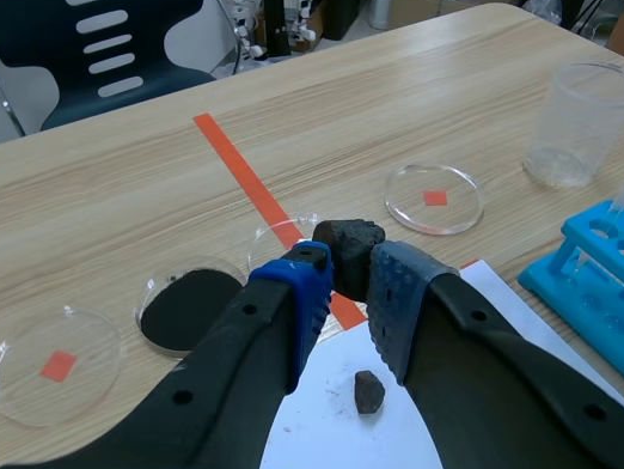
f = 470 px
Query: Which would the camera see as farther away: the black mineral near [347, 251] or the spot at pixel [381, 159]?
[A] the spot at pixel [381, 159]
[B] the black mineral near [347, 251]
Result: A
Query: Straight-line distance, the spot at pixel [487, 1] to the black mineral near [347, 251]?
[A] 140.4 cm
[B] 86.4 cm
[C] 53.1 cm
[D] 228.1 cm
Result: D
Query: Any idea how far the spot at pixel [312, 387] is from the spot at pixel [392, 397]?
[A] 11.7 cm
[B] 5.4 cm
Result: B
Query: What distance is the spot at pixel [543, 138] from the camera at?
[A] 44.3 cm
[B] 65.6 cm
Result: A
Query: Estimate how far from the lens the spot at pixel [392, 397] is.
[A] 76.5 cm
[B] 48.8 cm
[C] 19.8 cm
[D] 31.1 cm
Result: D
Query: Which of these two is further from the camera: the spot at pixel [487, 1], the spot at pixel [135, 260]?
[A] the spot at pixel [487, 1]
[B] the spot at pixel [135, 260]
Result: A
